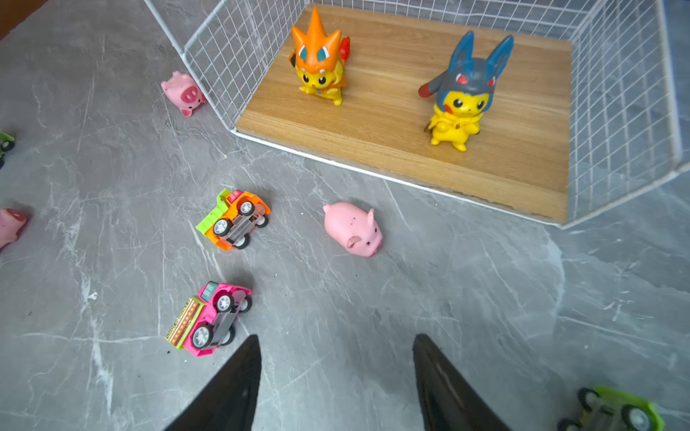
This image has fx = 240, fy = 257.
(1) the move, not forward, that aims the claw at the green car at x=615, y=414? Use metres.
Solution: right by 0.153 metres, down by 0.065 metres
(2) Does the orange-and-green car at x=233, y=220 appear on the left or right relative to the tool tip?
Solution: left
(3) Would you say the pink car at x=208, y=320 is left or right of the gripper?
Solution: left
(4) I want to know how far the pink car at x=208, y=320 is from the camera. Use metres.
Solution: 0.160 metres
